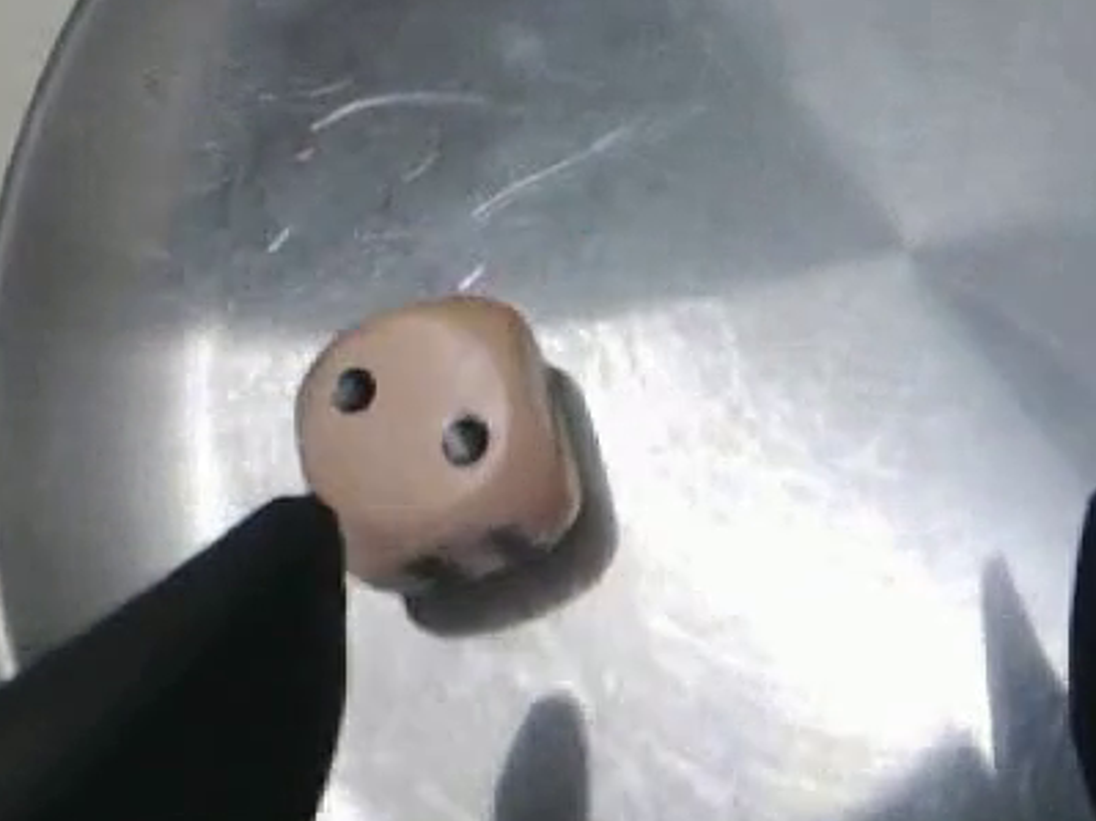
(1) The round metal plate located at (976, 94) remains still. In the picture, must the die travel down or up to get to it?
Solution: Up.
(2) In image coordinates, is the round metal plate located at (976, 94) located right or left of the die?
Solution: Right.
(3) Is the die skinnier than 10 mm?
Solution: No.
